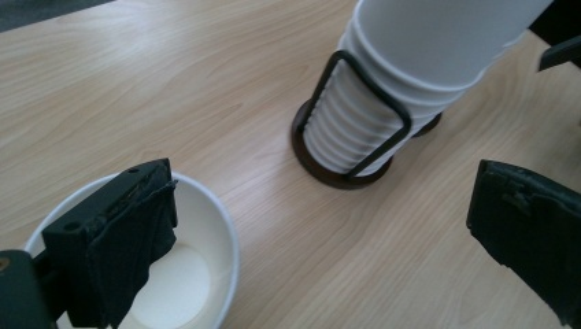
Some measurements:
The estimated depth of point (387, 254) from the camera is 27 cm.
As for point (339, 17) and point (199, 34), the farther away is point (339, 17).
The camera sees point (307, 230) at a depth of 26 cm.
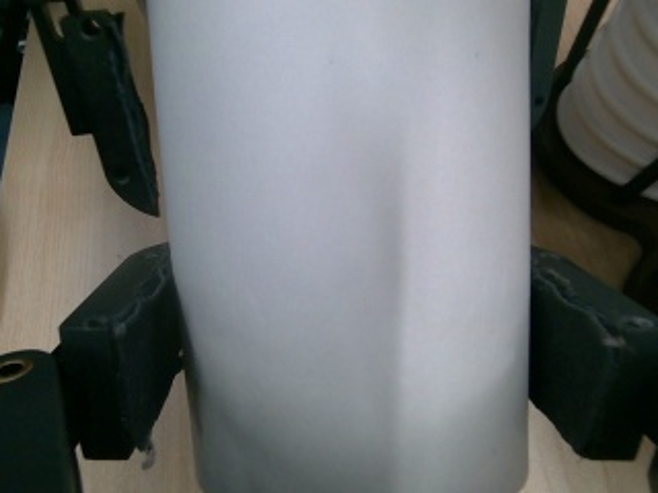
The estimated depth of point (27, 364) from the camera is 6 cm.
As for point (66, 204) and point (21, 40), the farther away is point (21, 40).
The camera sees point (566, 426) at a depth of 8 cm.
